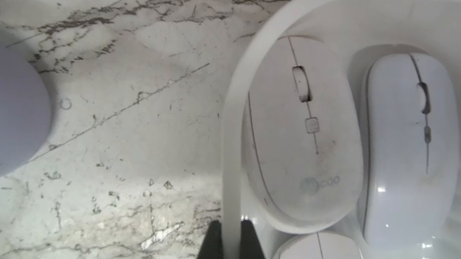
If I push the white oval plastic mouse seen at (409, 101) from its left side, will it move away from the centre or toward the centre of the photo?

Away from the centre.

Which half of the frame is the better place to drop a tool that must not touch the white oval plastic mouse, left or right?

Left.

